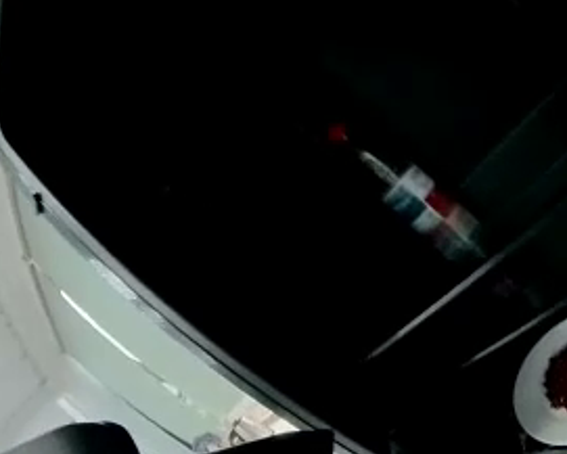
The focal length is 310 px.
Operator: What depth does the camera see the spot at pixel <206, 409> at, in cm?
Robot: Approx. 168.4 cm.
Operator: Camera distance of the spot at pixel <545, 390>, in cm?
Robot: Approx. 22.2 cm.
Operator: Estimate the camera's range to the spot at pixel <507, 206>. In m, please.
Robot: Approx. 0.329 m.
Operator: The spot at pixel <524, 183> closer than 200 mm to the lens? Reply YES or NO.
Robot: NO.
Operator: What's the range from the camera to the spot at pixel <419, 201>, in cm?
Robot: Approx. 33.8 cm.
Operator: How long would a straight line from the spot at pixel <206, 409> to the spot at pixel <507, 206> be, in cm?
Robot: Approx. 188.8 cm.
